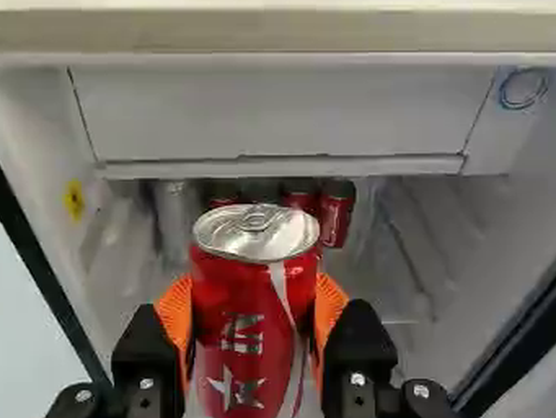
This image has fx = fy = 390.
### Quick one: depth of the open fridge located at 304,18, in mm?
197 millimetres

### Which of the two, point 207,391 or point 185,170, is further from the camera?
Point 185,170

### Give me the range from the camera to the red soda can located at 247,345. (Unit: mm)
160 millimetres

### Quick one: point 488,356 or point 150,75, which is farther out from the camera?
Point 488,356

